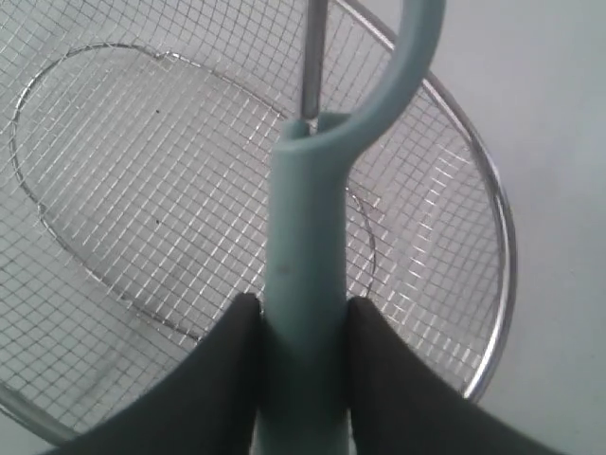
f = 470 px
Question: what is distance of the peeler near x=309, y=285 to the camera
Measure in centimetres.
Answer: ~10 cm.

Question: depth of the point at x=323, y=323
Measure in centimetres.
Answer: ~10 cm.

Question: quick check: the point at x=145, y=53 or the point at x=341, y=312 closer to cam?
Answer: The point at x=341, y=312.

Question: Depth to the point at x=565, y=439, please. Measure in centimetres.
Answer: ~24 cm.

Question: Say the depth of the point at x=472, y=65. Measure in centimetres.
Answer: ~27 cm.

